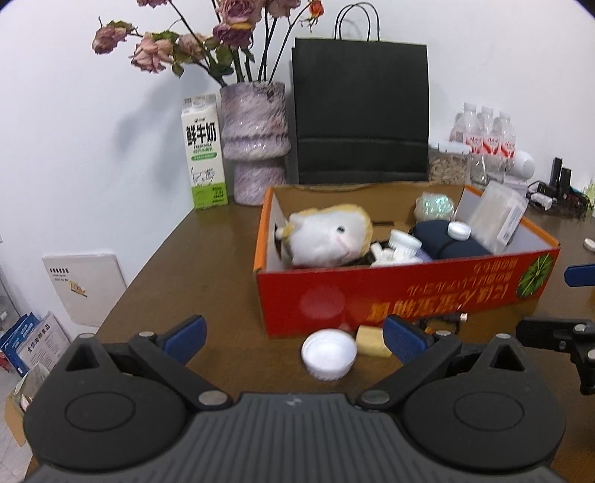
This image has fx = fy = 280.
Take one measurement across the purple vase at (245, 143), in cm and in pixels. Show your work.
Physical span ≈ 12.7 cm
Edge pixels: (222, 146), (289, 140)
Apparent span = √((289 - 222)² + (146 - 140)²) = 67 px
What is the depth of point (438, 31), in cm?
43.6
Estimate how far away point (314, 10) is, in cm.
28.8
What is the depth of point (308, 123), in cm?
46.6
